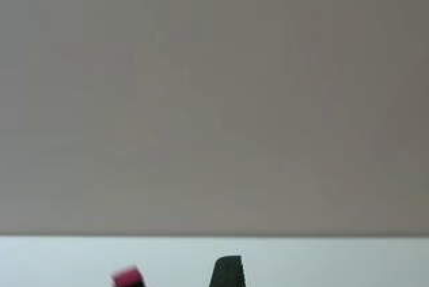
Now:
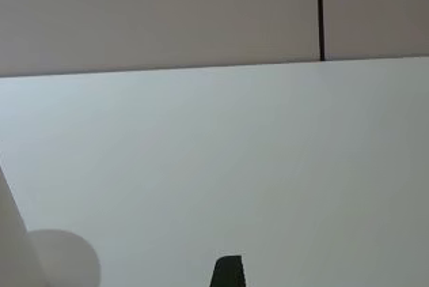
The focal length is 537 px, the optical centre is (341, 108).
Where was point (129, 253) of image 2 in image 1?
out of view
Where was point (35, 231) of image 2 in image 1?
out of view
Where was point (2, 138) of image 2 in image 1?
out of view
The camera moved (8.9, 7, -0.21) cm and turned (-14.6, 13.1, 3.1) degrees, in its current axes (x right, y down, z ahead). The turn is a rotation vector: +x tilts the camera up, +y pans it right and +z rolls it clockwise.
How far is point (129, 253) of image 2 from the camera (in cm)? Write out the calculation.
In image 1: out of view, so can't triangulate
Estimated depth ≈ 32.7 cm
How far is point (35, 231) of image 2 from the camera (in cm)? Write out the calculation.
In image 1: out of view, so can't triangulate
Estimated depth ≈ 33.7 cm
